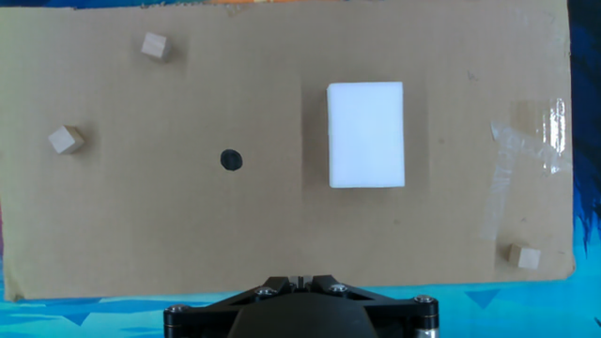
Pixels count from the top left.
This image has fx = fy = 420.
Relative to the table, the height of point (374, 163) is 33 mm.
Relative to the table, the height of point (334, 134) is 31 mm.
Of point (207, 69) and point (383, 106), point (383, 106) is higher.
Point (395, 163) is 33 mm above the table.
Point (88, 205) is 0 mm above the table.
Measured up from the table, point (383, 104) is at 32 mm.
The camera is 436 mm above the table.
